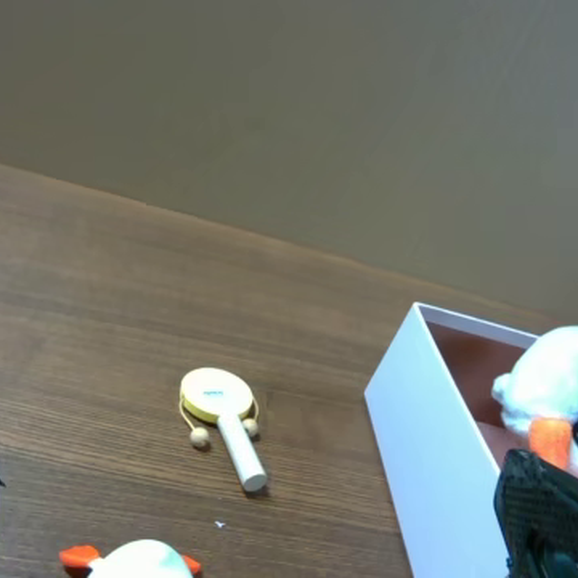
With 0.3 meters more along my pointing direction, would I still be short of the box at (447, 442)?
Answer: no
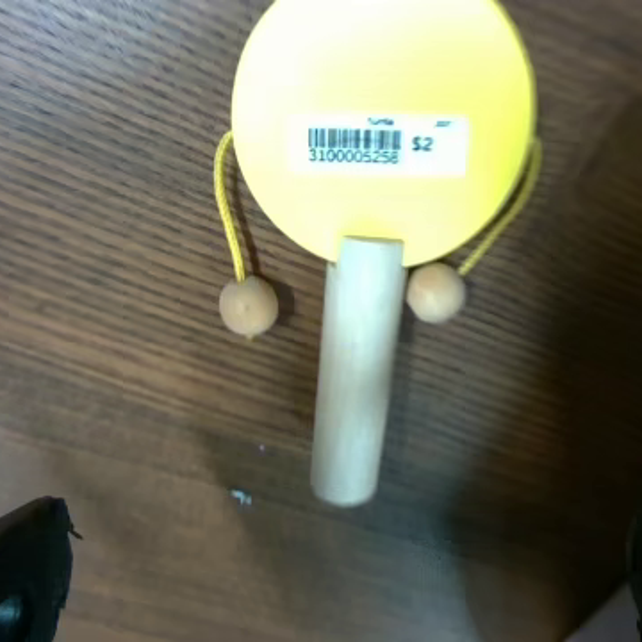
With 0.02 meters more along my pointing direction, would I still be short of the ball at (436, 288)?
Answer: yes
